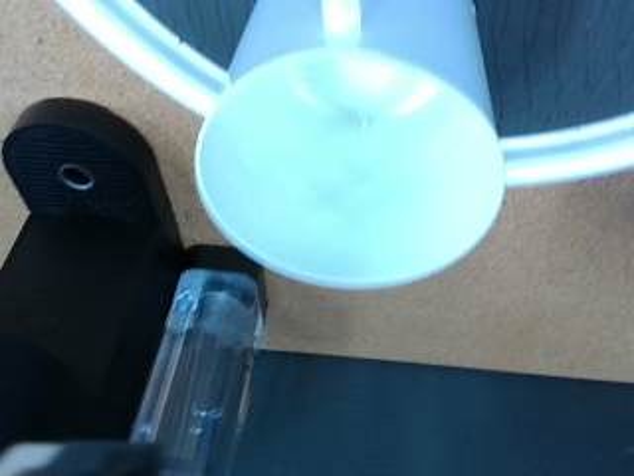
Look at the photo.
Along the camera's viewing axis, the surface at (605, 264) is 563 mm out.
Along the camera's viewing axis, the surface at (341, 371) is 748 mm out.
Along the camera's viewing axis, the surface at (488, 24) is 198 mm out.
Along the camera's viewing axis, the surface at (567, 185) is 490 mm out.
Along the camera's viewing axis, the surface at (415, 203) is 175 mm out.
